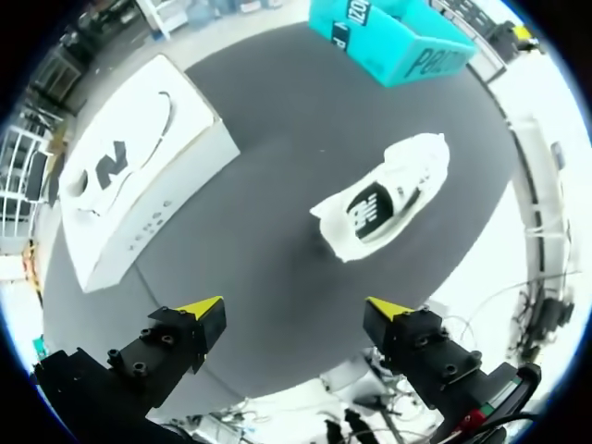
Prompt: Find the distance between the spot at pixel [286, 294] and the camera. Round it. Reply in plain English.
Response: Looking through the camera, the spot at pixel [286, 294] is about 29 cm away.

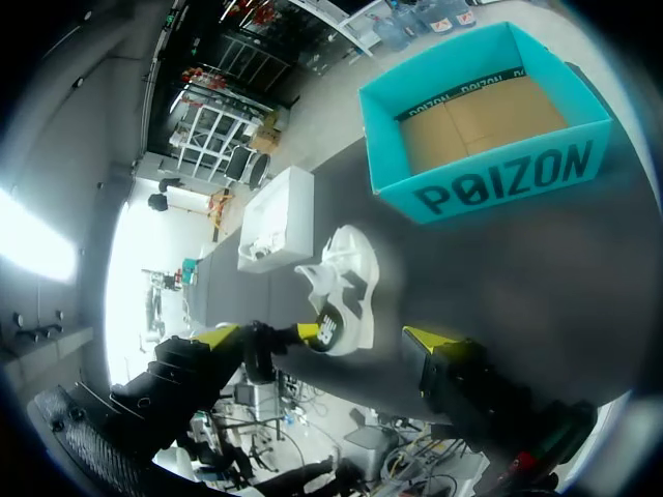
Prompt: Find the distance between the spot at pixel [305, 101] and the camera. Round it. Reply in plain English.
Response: Looking through the camera, the spot at pixel [305, 101] is about 277 cm away.

